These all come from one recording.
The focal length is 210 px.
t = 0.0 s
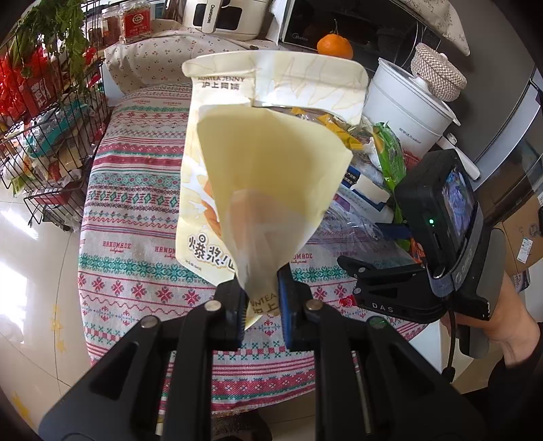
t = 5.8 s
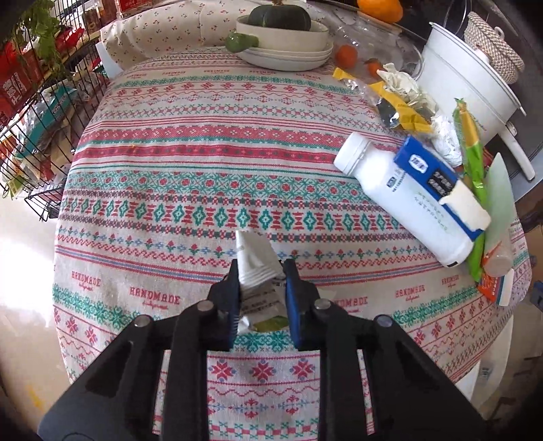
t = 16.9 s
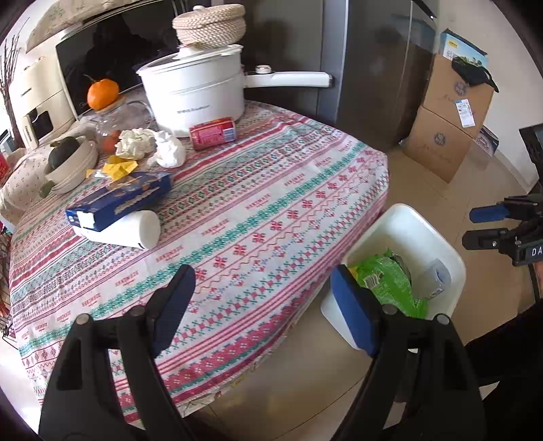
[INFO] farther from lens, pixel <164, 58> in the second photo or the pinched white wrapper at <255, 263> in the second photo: Pixel <164, 58> in the second photo
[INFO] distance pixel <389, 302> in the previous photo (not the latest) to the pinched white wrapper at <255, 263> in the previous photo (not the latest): 12.5 centimeters
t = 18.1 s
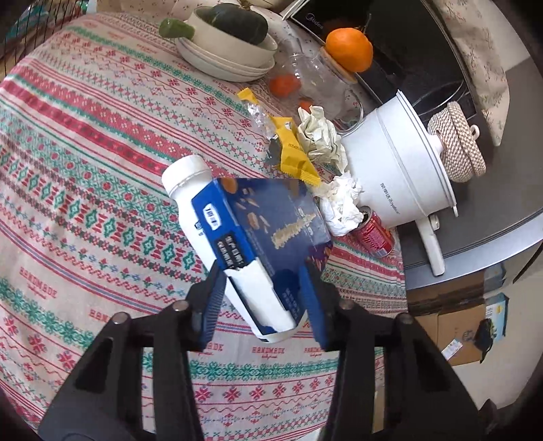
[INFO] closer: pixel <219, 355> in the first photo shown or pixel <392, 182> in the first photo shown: Pixel <219, 355> in the first photo shown
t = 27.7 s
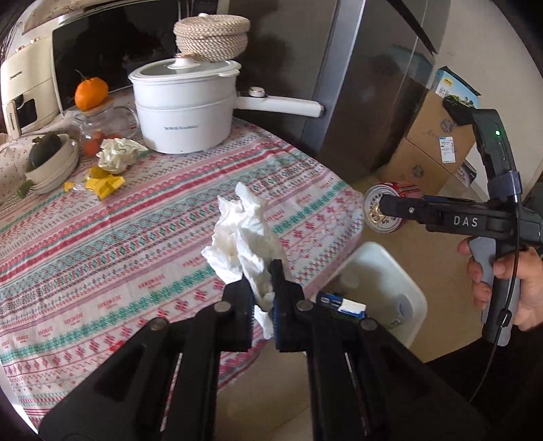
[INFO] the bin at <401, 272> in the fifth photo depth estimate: 35.6 centimeters
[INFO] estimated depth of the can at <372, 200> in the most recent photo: 18.4 centimeters
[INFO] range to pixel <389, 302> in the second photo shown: 13.8 centimeters
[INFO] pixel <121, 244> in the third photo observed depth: 23.0 centimeters
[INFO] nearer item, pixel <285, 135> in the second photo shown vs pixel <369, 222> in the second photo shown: Pixel <369, 222> in the second photo shown
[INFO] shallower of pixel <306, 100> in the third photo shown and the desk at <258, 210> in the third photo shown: The desk at <258, 210> in the third photo shown
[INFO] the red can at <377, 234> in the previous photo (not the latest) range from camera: 28.2 centimeters
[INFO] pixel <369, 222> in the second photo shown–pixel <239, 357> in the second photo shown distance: 15.1 centimeters
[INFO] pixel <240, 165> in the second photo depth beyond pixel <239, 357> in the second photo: 6.6 centimeters
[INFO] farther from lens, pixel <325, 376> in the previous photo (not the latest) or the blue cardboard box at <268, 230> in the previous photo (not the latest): Pixel <325, 376> in the previous photo (not the latest)
